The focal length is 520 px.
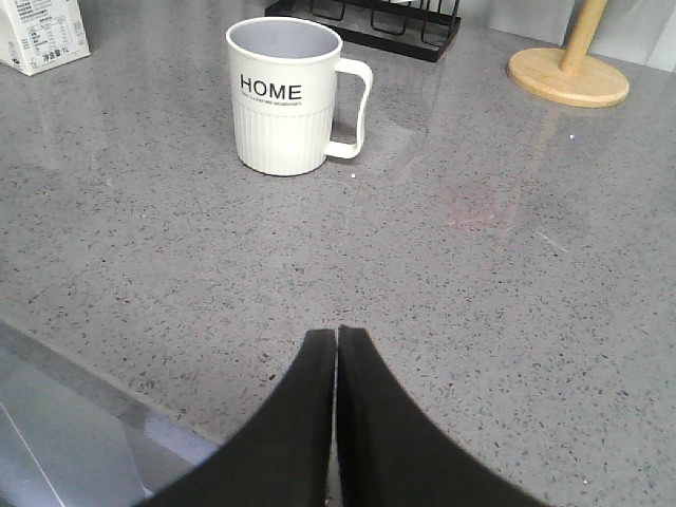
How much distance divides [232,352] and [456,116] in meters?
0.35

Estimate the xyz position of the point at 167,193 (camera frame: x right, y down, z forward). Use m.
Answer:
(-0.122, -0.035, 0.382)

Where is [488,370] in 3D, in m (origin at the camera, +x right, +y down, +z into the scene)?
(0.086, 0.072, 0.291)

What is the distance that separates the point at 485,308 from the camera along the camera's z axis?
326mm

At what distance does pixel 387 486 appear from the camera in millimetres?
60

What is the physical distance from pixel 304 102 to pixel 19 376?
0.796 ft

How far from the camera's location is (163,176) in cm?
39.9

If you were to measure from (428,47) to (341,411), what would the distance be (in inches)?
24.83

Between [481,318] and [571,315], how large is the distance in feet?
0.20

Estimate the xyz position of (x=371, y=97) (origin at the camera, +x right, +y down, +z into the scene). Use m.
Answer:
(0.038, -0.147, 0.535)

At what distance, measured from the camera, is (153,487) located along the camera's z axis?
0.782 ft

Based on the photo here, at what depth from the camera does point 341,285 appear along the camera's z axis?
1.080ft

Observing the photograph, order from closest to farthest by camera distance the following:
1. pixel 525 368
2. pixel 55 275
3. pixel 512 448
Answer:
pixel 512 448
pixel 525 368
pixel 55 275

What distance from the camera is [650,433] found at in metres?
0.27

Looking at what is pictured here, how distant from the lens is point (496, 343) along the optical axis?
12.03 inches

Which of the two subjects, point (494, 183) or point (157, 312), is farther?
point (494, 183)

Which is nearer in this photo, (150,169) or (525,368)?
(525,368)

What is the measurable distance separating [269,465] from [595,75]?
2.179 feet

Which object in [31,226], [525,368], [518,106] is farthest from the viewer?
[518,106]

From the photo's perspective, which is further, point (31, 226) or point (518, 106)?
point (518, 106)

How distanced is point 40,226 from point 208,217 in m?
0.11

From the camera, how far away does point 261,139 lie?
0.39 meters

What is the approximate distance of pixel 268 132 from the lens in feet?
1.26
